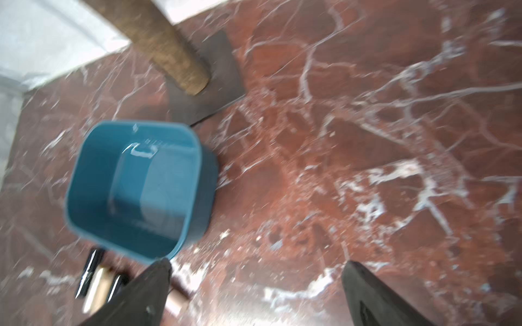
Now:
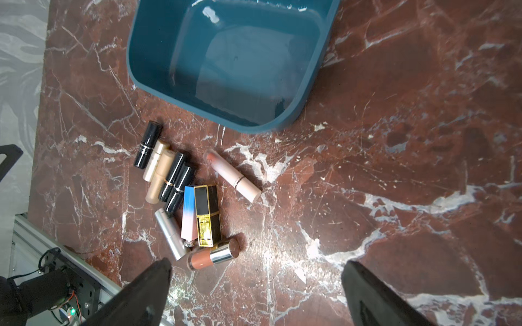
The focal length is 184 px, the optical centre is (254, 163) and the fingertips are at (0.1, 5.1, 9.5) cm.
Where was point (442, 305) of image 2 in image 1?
out of view
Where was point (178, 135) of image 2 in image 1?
[118, 255]
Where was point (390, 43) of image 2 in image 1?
[257, 168]
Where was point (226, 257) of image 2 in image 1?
out of view
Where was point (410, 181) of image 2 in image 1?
[290, 271]
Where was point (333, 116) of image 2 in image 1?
[232, 225]
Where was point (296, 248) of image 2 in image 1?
out of view
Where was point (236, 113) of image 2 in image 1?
[163, 231]
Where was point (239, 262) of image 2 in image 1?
out of view
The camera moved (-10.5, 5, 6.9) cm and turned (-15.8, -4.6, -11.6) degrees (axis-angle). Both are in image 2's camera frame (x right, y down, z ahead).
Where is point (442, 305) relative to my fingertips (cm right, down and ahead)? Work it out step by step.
Match in image 1: out of view, so can't triangulate
Estimated depth: about 16.5 cm
Right of the camera: about 16.9 cm
Down from the camera: about 11.9 cm
Offset = (right, down, depth) - fingertips = (16.9, 11.9, 16.5) - (0.1, 5.1, 9.5) = (16.8, 6.8, 7.0) cm
Would closing now pinch that exact spot? no
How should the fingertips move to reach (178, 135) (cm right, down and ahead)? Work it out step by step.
Match in image 1: (118, 255)
Lens distortion: small
Corrected for the turn = (118, 255) rotated by (15.8, 4.6, 11.6) degrees = (139, 172)
Shift in x = 139 - 178 = -39 px
Pixels from centre = 139 - 254 = -115 px
Depth = (focal length * move right - pixels from centre * move ahead) / shift = (184 * (-10.5) - (-115) * 6.9) / (-39) = (-1932 - (-793.5)) / (-39) = -1138.5 / (-39) = 29.2 cm
Right of the camera: about -12.1 cm
Down from the camera: about -4.2 cm
Offset = (right, down, depth) - fingertips = (-12.1, -4.2, 29.2) - (0.1, 5.1, 9.5) = (-12.2, -9.3, 19.7) cm
Would closing now pinch that exact spot? no
